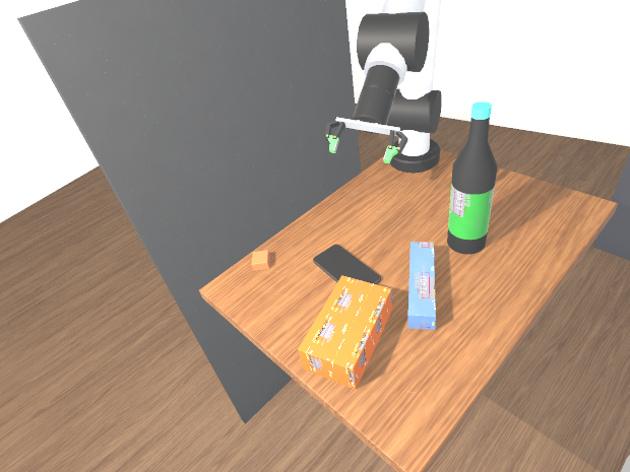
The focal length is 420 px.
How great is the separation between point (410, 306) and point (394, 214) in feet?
0.999

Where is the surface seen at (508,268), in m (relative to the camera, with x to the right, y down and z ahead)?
(0.372, 0.062, 0.811)

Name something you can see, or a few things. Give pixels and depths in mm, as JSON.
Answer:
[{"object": "bottle", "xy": [473, 187], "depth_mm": 748}, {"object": "box", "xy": [422, 286], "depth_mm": 759}, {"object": "block", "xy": [260, 260], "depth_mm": 902}]

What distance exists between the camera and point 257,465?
147.6cm

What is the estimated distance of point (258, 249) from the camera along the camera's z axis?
3.156 ft

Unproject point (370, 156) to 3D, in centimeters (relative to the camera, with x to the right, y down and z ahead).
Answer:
(37.9, -54.1, 288.0)

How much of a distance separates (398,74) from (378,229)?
0.333m

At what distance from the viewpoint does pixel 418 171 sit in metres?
1.088

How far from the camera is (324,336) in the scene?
0.686 meters

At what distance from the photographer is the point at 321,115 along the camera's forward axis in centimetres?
123.4

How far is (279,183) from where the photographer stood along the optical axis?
1.224 metres

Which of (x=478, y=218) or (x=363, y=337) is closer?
(x=363, y=337)

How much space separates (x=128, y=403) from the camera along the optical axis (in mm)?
1733

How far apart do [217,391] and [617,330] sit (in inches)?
62.97

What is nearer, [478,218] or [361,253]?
[478,218]

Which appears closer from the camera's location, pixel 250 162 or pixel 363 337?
pixel 363 337

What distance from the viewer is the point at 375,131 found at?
0.775m

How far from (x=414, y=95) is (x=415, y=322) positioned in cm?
55.6
